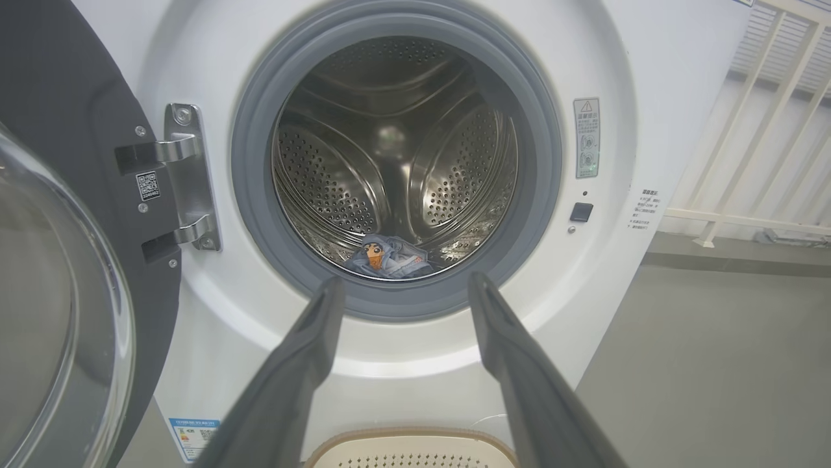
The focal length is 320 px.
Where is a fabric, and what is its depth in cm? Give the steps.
Pixel: (387, 257)
Endpoints: (354, 253), (427, 261)
Size in pixels = √((427 - 354)² + (261 - 253)²) = 73 px
Real size ≈ 11.1 cm
Distance from the camera = focal length × real size / size in pixels = 320 × 11.1 / 73 = 48.7 cm
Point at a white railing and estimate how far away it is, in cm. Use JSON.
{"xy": [714, 194], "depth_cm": 132.4}
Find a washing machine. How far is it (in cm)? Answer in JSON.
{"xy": [258, 130], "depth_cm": 28.2}
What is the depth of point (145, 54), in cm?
23.0
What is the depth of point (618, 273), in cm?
38.7
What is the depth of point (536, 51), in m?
0.279
